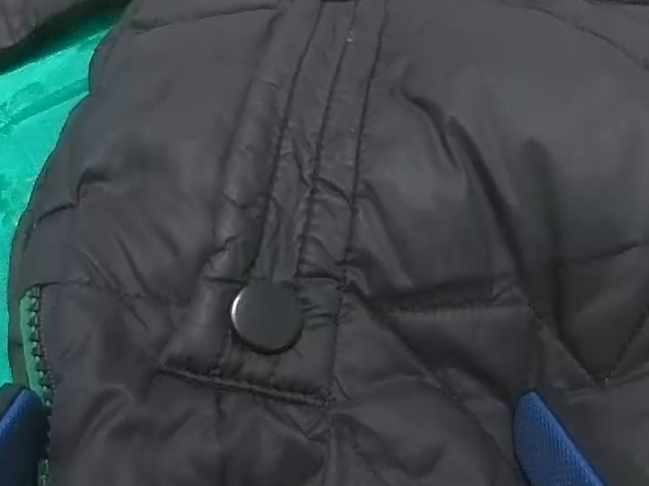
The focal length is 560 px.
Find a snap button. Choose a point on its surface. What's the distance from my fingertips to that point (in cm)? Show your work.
Where the fingertips would meet: pixel (277, 378), depth: about 13.1 cm
Snap button: pixel (265, 314), depth: about 11.6 cm
Ahead = object depth - fingertip depth = 11.6 - 13.1 = -1.5 cm
Right of the fingertips: about -0.2 cm
Down from the fingertips: about -1.8 cm
Distance = sqrt(ahead^2 + right^2 + down^2) = sqrt((-1.5)^2 + (-0.2)^2 + (-1.8)^2) = 2.4 cm
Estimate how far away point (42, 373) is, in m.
0.118
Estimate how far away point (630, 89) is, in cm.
12.5
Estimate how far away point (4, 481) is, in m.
0.087
